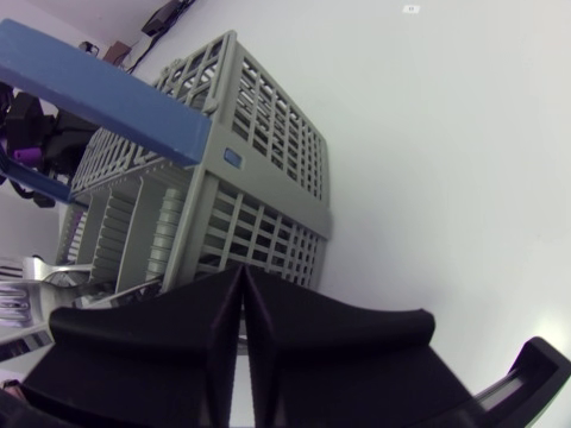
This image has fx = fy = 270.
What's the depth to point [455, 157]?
Approximately 150 mm.

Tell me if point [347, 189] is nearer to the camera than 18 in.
Yes.

